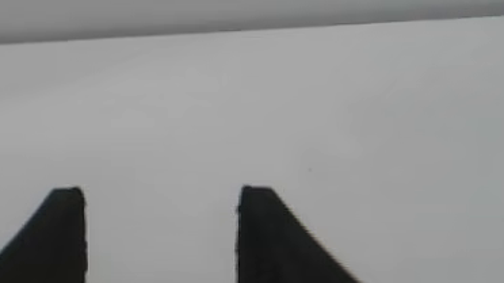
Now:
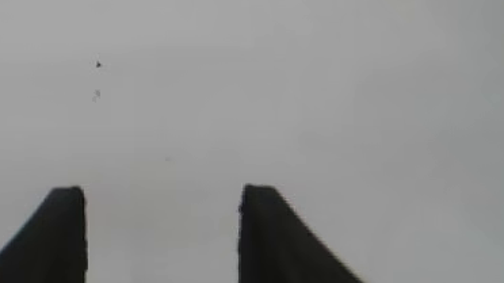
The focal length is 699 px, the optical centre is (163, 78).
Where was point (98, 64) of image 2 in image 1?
out of view
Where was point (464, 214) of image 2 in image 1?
out of view
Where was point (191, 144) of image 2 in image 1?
out of view
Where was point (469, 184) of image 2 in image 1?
out of view
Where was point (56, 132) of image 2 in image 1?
out of view
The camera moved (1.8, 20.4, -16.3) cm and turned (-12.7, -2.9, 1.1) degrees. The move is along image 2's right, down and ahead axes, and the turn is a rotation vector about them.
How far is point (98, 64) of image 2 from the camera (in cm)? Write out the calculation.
Match in image 1: out of view, so can't triangulate
Estimated depth ≈ 41.1 cm
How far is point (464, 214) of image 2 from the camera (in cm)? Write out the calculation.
Match in image 1: out of view, so can't triangulate
Estimated depth ≈ 34.2 cm
